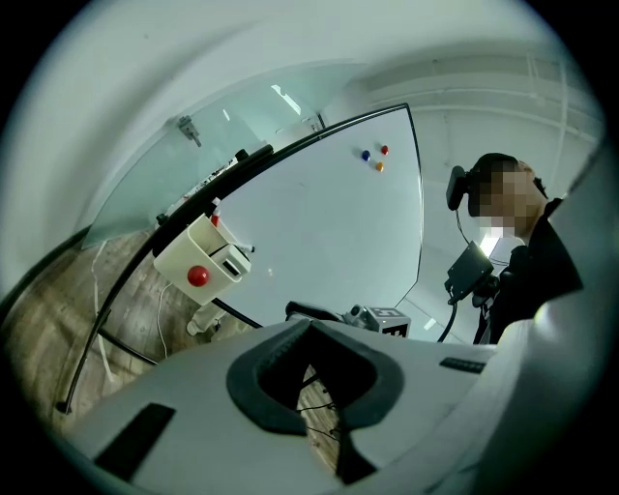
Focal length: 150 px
Relative to the camera, pixel (333, 159) sits at a depth of thirteen inches.
Relative to the camera, pixel (429, 333) sits at a depth of ninety-one inches.
Relative to the camera, pixel (317, 305) sits at a depth of nineteen inches.
Relative to the camera, pixel (345, 249) sits at a depth of eighteen inches.
Relative to the camera, pixel (201, 149) sits at a depth of thirty inches.
Relative to the camera, pixel (243, 160) sits at a depth of nine inches.
Pixel (201, 149) lies at a distance from pixel (317, 305) of about forty-seven inches.
